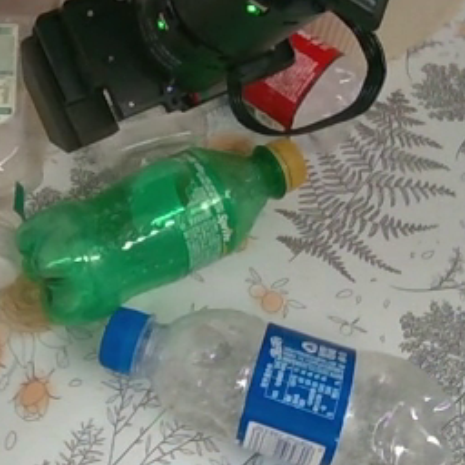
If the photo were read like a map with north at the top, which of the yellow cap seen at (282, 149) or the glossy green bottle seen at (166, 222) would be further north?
the yellow cap
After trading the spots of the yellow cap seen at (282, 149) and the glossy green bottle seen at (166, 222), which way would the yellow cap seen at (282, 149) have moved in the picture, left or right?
left
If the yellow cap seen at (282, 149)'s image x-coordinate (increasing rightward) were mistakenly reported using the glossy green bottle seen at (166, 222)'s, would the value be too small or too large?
too small
